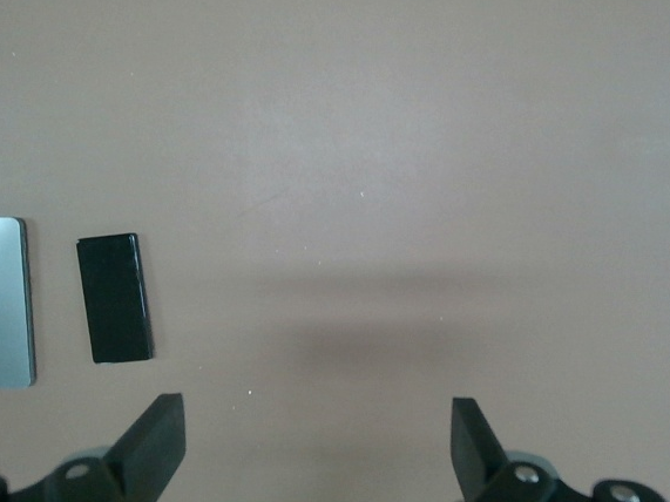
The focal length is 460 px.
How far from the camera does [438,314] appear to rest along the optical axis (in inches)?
21.98

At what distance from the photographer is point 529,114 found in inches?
20.80

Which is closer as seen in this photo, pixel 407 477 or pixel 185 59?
pixel 185 59

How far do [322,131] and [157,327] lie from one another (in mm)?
315

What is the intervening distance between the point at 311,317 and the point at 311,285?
1.56 inches

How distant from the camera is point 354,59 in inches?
20.80

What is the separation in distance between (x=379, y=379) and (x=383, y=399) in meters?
0.027

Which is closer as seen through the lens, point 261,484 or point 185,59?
point 185,59

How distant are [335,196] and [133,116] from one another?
0.847 ft

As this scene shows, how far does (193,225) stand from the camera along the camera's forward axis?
1.825 ft

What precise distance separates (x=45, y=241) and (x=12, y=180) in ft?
0.269

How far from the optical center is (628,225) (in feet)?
1.768

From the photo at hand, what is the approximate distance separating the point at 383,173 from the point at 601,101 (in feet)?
0.903

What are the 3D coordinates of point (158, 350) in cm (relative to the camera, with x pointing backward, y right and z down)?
(-57.5, -21.9, 12.3)

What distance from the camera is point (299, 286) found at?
0.560 m

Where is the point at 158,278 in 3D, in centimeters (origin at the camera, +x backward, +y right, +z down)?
(-56.5, -21.5, 3.4)

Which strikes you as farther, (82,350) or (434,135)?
(82,350)

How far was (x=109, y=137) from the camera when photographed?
0.548 metres

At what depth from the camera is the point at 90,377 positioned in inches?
22.91

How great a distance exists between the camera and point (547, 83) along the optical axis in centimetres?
52.4

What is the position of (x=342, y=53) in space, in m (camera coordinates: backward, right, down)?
(-0.528, 0.008, -0.233)
